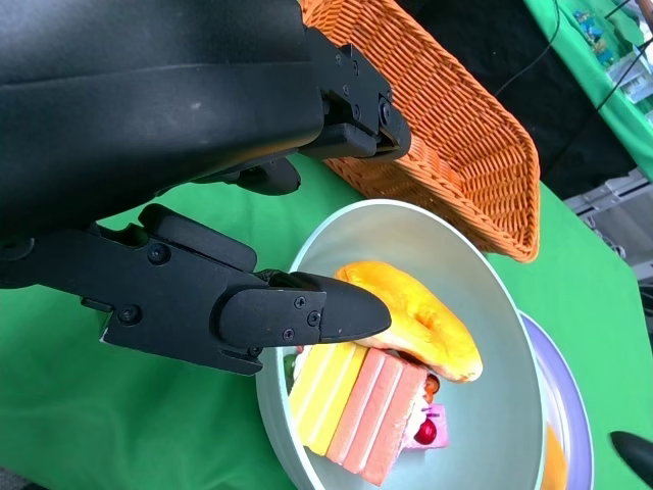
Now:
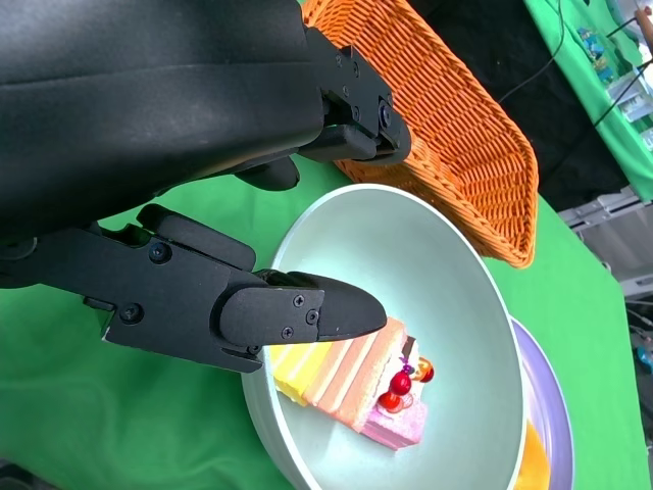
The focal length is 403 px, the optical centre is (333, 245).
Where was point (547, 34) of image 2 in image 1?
[542, 21]
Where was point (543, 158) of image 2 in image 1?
[545, 147]
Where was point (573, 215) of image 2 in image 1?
[582, 202]
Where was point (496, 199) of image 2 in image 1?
[498, 193]
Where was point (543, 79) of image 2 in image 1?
[541, 66]
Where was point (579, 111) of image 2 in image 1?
[580, 96]
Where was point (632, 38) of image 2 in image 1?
[631, 16]
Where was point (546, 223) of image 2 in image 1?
[551, 212]
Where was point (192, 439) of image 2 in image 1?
[202, 454]
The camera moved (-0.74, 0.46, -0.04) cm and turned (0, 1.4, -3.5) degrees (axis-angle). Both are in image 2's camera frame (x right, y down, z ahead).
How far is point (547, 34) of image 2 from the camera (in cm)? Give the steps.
In image 1: (542, 21)
Lens distortion: small
Without the rotation = (542, 21) rotated by (0, -1.4, 3.5) degrees = (543, 37)
Shift in x = 543 − 547 = -4 px, too small to triangulate
Estimated depth ≈ 83.4 cm
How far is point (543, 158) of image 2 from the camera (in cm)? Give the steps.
In image 1: (545, 147)
Lens distortion: small
Without the rotation = (545, 147) rotated by (0, -1.4, 3.5) degrees = (538, 161)
Shift in x = 538 − 543 = -5 px, too small to triangulate
Estimated depth ≈ 99.5 cm
